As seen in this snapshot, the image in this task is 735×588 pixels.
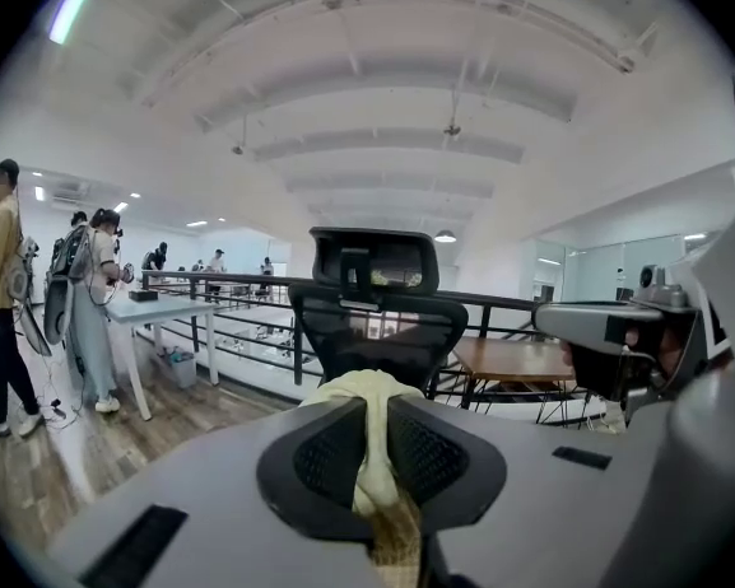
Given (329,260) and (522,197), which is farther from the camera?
(522,197)

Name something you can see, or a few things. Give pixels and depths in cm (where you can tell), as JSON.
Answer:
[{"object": "garment", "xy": [371, 449], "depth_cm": 9.2}, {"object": "chair", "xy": [377, 312]}]

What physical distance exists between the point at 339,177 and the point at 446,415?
5012 millimetres

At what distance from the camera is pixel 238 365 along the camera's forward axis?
171.5 cm

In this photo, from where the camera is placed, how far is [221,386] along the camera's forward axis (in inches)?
56.52

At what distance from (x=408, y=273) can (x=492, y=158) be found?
12.852ft

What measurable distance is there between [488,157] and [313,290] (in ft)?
13.183

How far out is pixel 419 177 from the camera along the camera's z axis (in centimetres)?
371.7

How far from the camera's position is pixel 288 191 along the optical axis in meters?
4.774

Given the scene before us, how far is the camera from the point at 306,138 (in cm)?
292.5

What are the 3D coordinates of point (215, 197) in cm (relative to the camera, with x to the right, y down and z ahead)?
(-307.5, -196.3, 312.3)

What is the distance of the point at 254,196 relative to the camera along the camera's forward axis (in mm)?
3895

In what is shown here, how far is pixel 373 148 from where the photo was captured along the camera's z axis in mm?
3182

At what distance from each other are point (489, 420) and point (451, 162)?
14.040 feet

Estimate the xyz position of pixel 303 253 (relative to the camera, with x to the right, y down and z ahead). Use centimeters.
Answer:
(-200.8, -127.1, 587.6)

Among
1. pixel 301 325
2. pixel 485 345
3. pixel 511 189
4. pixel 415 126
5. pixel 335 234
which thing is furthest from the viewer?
pixel 511 189

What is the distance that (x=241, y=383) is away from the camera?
4.916ft
